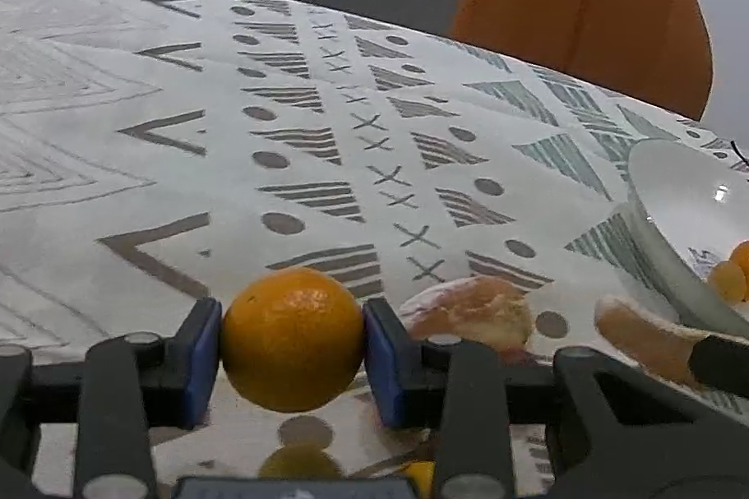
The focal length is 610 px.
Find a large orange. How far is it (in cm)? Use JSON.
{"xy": [294, 336], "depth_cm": 12.4}
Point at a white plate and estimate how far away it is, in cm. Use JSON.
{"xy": [692, 210], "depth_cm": 36.9}
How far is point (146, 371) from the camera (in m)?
0.100
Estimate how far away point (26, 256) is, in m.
0.207
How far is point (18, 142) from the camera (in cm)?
25.8
